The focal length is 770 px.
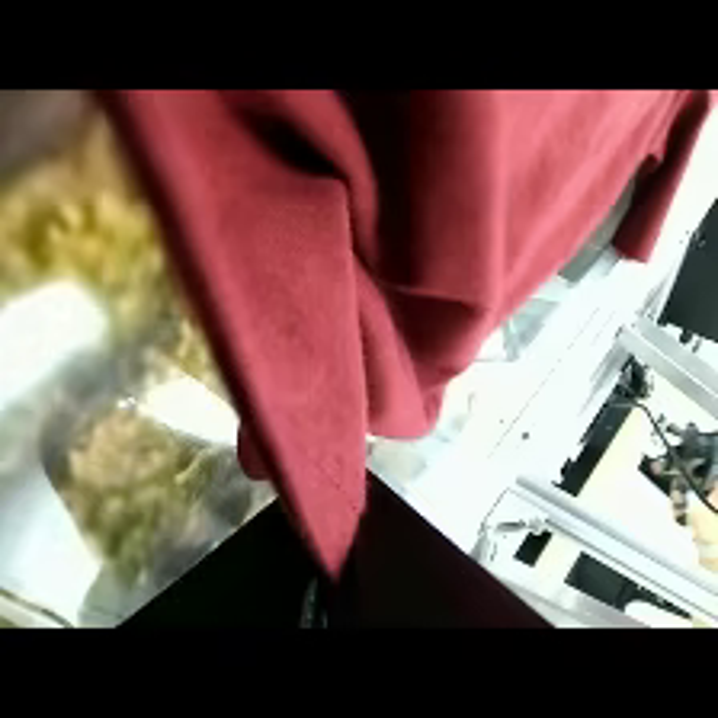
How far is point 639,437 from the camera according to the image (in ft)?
2.794

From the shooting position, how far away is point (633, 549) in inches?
18.15

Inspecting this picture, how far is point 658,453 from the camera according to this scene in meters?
0.839

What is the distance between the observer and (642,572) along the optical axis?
0.455 metres

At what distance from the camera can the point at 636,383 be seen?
2.428 ft

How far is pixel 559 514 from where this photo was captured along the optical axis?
47.3 centimetres

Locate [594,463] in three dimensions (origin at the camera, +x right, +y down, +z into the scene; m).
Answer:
(0.291, 0.103, 0.861)

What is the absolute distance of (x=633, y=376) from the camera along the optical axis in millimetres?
733

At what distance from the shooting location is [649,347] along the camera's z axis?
56.8 cm

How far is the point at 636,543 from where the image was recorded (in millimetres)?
461
